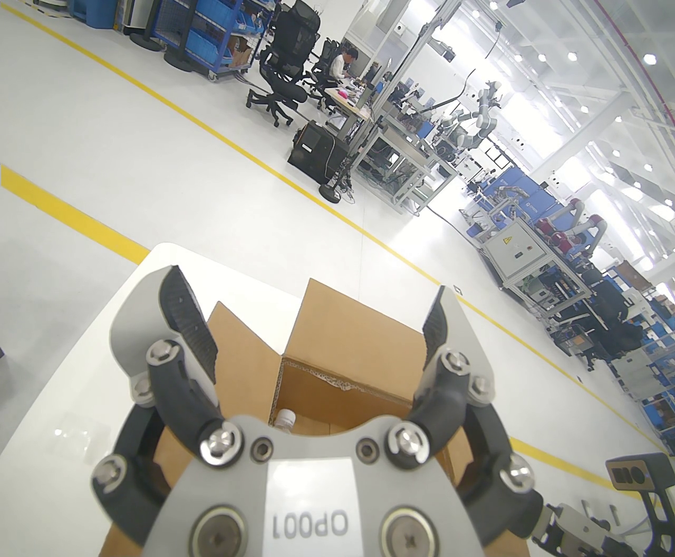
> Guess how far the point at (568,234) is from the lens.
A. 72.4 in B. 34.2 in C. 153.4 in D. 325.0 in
C
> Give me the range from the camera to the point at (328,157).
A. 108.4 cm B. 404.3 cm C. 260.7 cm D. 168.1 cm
C
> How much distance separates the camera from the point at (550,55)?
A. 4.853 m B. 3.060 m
A
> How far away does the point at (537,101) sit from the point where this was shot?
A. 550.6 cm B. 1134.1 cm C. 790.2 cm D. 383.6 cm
A
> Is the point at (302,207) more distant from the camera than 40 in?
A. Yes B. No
A
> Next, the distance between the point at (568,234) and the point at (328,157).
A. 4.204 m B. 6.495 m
A
